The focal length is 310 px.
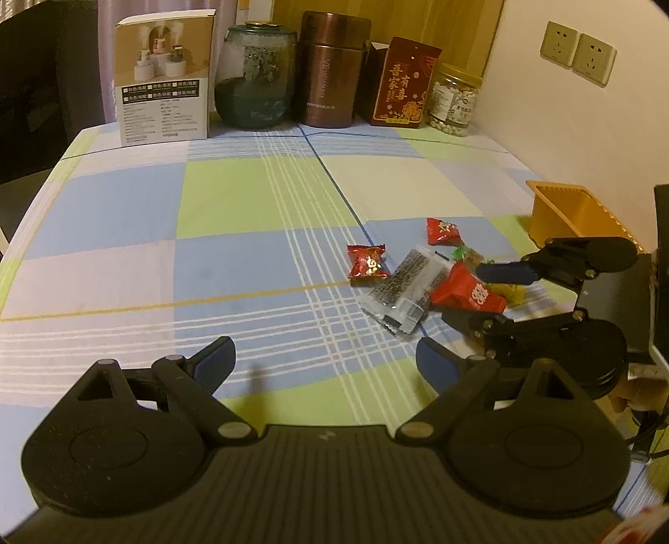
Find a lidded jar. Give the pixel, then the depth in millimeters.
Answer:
[454, 101], 510 millimeters

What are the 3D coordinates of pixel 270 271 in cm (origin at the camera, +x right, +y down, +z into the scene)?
(-4.3, 0.5, 24.4)

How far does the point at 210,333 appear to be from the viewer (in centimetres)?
19.6

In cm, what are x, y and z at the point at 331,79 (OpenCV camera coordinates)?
(0.9, -28.3, 41.8)

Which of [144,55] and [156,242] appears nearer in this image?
[156,242]

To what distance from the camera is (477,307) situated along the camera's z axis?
0.21 meters

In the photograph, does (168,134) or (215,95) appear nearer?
(168,134)

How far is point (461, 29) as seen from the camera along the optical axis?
1.570ft

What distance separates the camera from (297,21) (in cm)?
40.3

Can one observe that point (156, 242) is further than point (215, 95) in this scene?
No

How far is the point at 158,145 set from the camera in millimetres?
367

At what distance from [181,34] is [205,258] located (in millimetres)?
289

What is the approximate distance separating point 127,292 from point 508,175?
581 mm

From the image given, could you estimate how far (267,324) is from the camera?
209 mm

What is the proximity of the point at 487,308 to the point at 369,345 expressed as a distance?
0.10 metres

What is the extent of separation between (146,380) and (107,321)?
0.14m

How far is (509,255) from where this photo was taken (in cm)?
30.7

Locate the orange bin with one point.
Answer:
(573, 218)

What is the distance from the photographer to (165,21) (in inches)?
9.95
